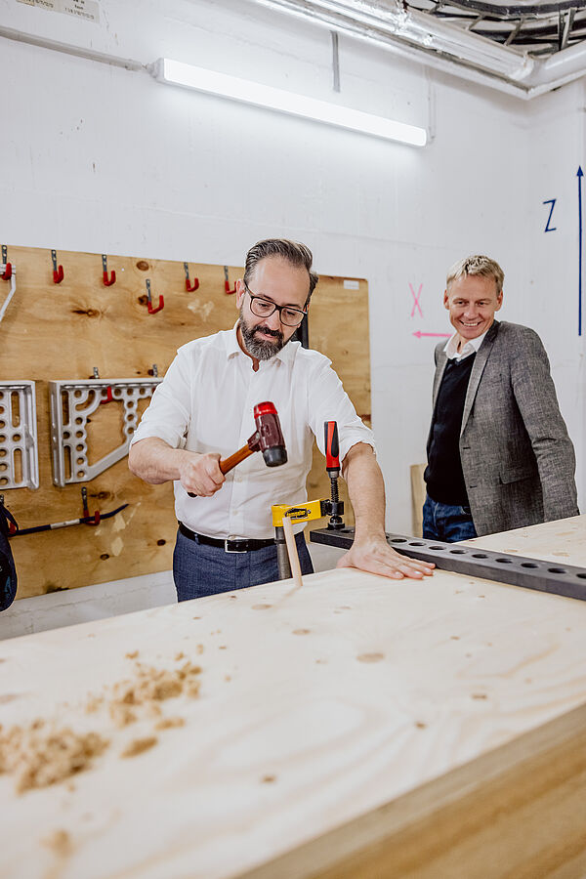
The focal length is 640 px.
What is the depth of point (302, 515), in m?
1.456
